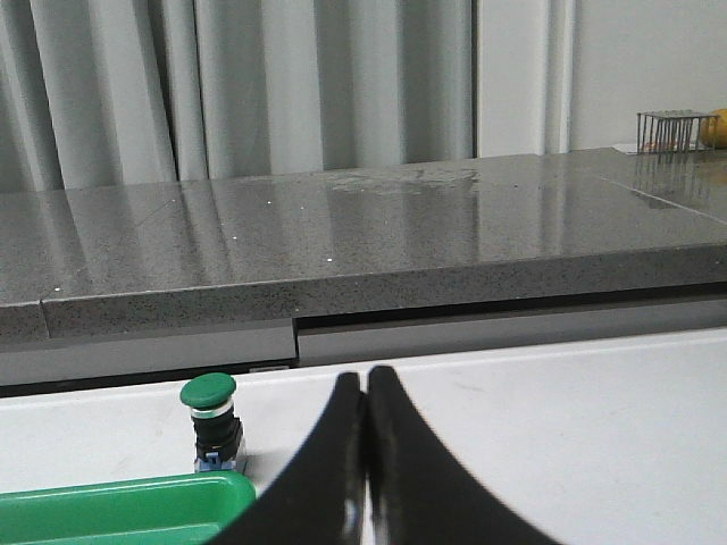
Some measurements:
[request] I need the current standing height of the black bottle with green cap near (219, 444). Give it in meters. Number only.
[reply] 0.077
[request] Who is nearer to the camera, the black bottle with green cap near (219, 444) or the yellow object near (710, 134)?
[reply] black bottle with green cap
